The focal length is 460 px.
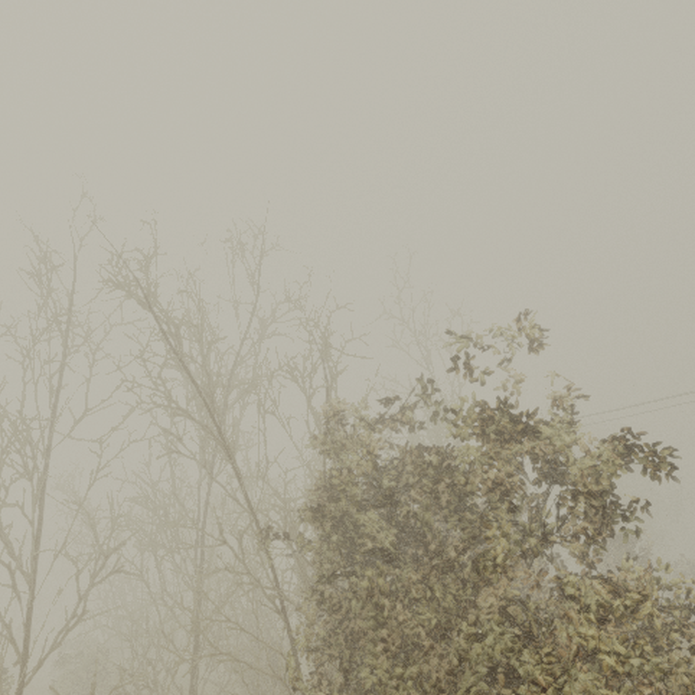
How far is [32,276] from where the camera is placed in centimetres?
962

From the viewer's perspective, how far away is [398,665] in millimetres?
6089

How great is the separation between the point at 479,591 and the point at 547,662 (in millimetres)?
1296

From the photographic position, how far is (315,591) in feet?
24.8

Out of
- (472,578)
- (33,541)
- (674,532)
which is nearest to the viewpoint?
(472,578)

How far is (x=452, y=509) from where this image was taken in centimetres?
659

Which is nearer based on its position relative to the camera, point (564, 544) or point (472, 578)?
point (564, 544)

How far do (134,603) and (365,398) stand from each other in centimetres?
1870

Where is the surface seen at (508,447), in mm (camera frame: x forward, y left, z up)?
(5859, -2068, -1347)

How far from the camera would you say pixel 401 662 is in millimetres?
6113

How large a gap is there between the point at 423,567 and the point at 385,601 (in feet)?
3.64

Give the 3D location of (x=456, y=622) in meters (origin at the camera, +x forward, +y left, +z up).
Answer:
(6.26, -1.52, -3.88)

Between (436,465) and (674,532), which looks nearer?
(436,465)

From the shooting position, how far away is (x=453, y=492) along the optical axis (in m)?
6.45

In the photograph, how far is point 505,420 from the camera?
19.5 ft

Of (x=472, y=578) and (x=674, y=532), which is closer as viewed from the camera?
(x=472, y=578)

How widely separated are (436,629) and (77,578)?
6439mm

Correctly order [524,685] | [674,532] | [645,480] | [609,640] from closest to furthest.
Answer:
1. [524,685]
2. [609,640]
3. [645,480]
4. [674,532]

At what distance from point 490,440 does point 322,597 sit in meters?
3.42

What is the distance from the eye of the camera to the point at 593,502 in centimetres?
537

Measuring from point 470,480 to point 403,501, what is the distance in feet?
6.07

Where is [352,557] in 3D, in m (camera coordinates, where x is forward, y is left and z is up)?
(7.47, -0.09, -3.53)
